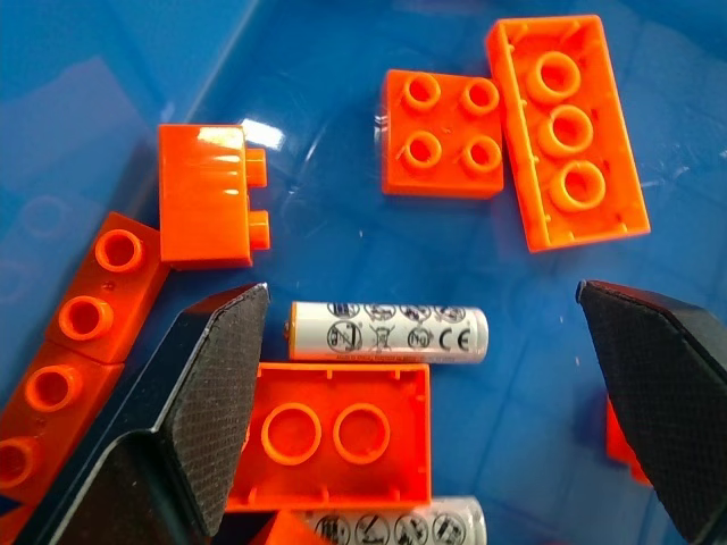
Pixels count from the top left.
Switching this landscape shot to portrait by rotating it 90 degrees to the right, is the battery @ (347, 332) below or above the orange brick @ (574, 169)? above
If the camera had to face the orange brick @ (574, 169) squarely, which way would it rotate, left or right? right
